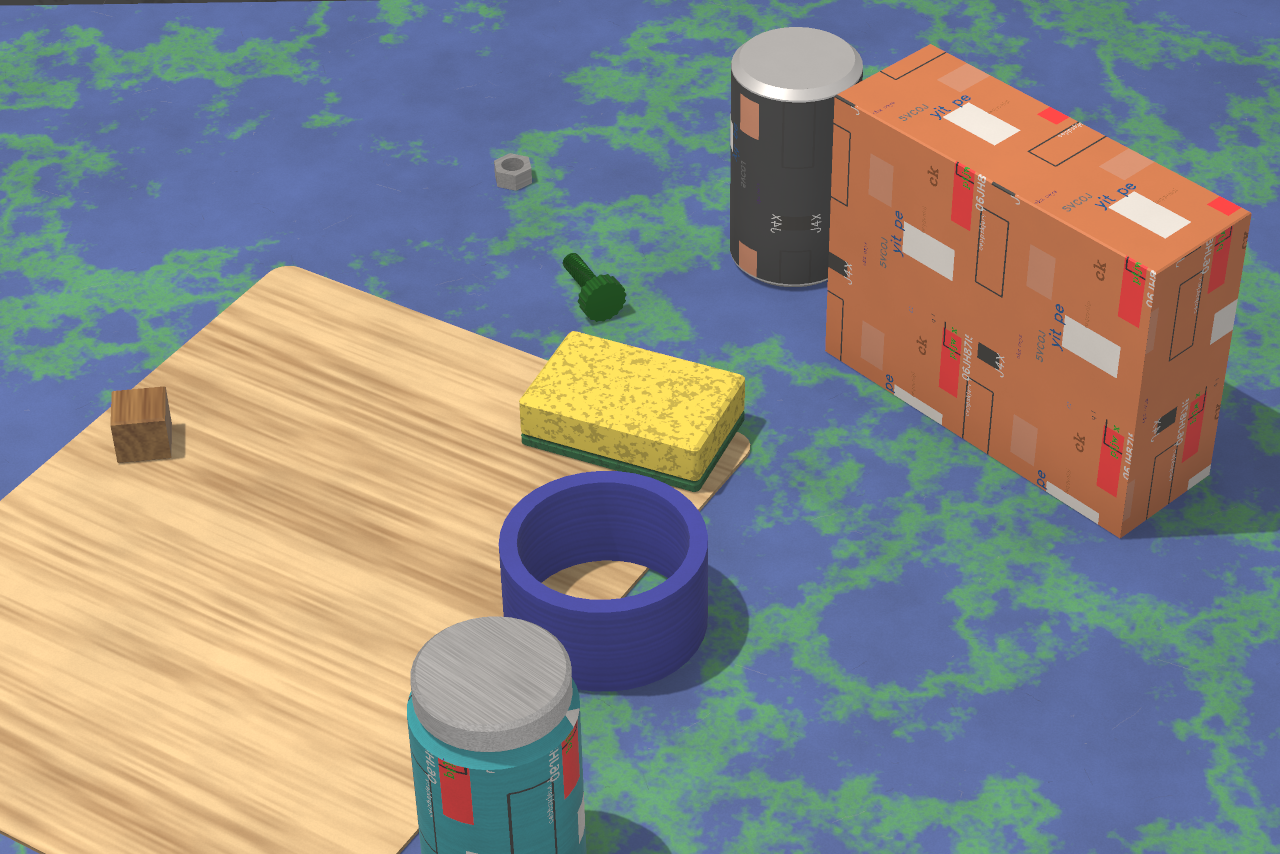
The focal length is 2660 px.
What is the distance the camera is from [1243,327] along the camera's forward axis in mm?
1353

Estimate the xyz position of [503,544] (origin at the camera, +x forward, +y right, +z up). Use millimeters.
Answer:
(1163, -60, -51)

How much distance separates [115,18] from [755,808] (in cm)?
73.3

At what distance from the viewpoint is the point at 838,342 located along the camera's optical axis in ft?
4.366

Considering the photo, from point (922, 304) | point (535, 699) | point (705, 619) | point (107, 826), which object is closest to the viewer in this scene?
point (535, 699)

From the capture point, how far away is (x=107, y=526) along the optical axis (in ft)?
4.095

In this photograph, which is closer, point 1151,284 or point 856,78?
point 1151,284

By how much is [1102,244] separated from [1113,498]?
134 millimetres

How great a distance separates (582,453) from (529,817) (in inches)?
11.24

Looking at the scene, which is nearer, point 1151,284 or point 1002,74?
point 1151,284

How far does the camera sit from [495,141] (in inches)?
58.78

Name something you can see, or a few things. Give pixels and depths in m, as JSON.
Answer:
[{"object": "nut", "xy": [513, 171], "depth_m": 1.452}, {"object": "jar", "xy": [496, 741], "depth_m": 0.997}]

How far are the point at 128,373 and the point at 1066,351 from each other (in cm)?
47.2

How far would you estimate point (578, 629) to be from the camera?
1.138 meters

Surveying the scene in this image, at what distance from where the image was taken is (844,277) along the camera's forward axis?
130.2cm

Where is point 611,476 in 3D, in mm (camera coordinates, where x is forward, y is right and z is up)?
(1197, -13, -22)

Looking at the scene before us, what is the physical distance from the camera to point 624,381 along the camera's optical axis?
50.37 inches

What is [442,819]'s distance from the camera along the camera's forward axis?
1032 mm
